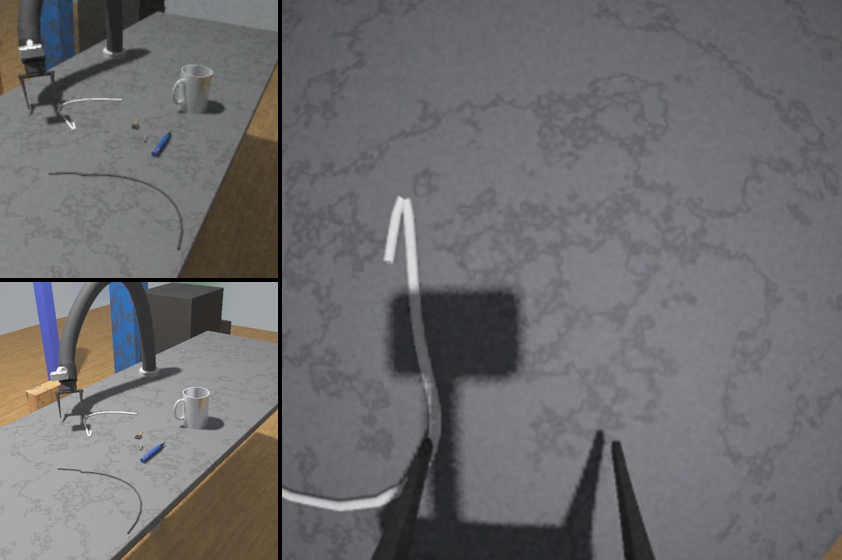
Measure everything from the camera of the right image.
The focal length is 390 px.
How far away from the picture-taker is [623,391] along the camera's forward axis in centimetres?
16.7

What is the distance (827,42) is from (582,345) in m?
0.297

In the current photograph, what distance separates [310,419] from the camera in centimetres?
16.1

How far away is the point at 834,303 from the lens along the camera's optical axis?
0.175m

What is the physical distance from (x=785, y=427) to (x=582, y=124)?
18.4cm

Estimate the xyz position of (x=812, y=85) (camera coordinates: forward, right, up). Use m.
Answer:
(0.208, 0.171, 0.133)

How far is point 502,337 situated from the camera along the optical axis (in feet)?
0.563

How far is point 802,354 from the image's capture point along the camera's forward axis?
170 mm

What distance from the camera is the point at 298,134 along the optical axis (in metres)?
0.199

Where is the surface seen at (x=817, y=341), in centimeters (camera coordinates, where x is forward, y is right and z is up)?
(17.1, 13.2, -2.9)

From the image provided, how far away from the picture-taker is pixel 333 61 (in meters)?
0.212

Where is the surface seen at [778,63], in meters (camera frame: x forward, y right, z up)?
(0.211, 0.148, 0.146)

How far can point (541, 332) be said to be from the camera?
0.565ft

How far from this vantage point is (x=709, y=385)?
0.548 ft
